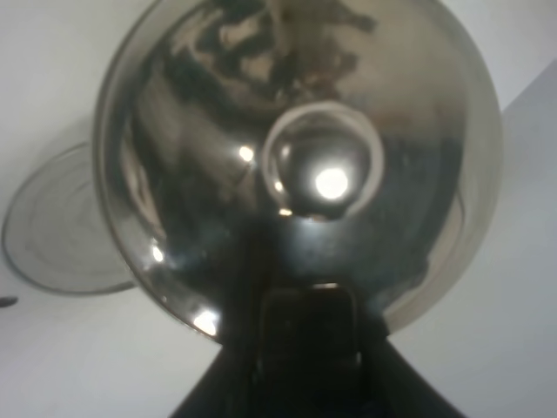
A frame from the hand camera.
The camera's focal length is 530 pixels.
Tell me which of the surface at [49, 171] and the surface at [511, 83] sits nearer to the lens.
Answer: The surface at [49, 171].
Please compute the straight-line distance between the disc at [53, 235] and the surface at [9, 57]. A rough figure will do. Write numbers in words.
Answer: Eighty-four millimetres.
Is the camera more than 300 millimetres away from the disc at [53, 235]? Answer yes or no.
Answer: No.
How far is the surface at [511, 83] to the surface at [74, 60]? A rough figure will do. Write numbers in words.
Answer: Two hundred fifty-two millimetres.
